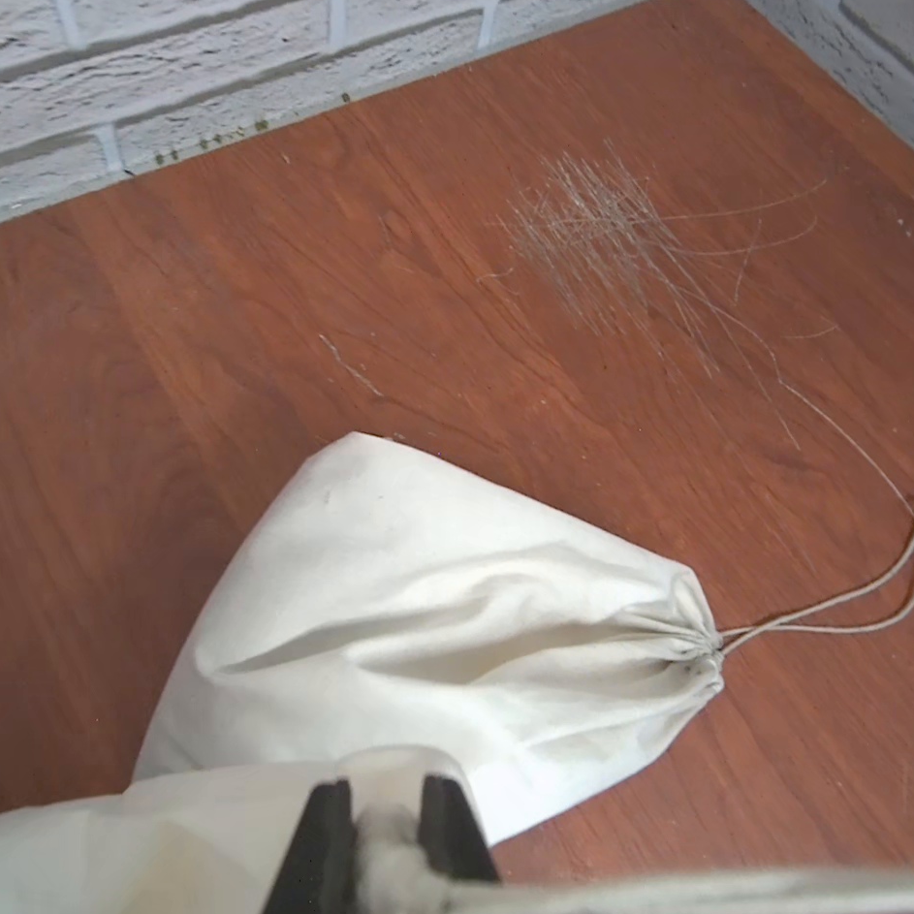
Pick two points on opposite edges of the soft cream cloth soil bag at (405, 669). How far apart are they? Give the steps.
Physical span ≈ 17.0 cm
Endpoints: (216, 588), (638, 770)
Span in pixels = √((638 - 216)² + (770 - 588)²) = 460 px
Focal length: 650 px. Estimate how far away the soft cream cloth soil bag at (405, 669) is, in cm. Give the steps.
Depth = focal length × physical span / span in pixels = 650 × 17.0 / 460 = 24.0 cm
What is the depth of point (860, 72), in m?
0.545
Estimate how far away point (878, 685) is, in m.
0.328
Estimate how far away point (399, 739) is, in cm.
21.0
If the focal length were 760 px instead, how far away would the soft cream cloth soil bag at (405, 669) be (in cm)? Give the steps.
Depth = focal length × physical span / span in pixels = 760 × 17.0 / 460 = 28.1 cm
